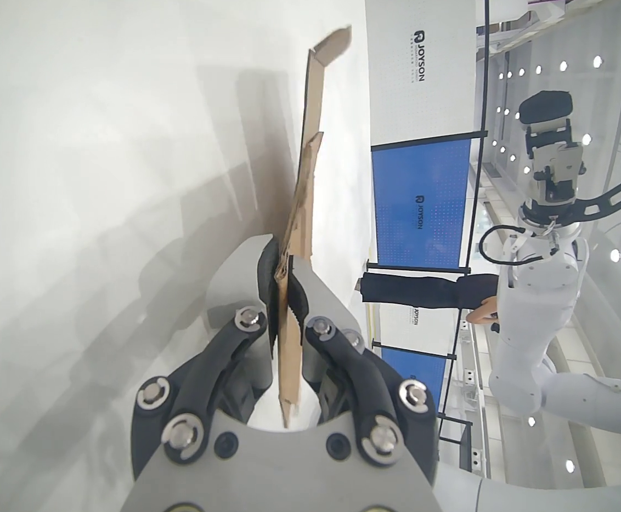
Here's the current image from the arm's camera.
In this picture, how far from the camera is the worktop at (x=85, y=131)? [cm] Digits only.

7.6

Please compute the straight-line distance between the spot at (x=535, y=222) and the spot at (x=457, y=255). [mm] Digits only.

2996

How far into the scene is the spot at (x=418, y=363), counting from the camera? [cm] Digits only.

380.1

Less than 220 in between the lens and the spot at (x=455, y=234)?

Yes

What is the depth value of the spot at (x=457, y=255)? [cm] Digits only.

306.3

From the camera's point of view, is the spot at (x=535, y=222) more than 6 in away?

Yes

